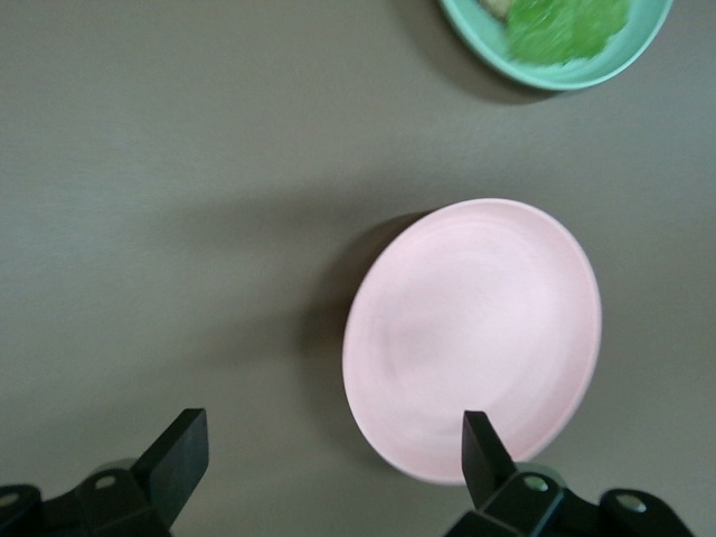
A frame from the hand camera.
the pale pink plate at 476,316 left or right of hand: Right
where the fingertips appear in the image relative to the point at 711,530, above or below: Above
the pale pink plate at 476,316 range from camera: 32.5 centimetres
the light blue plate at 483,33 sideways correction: Right by 9.4 centimetres
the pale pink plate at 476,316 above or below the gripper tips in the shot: Above
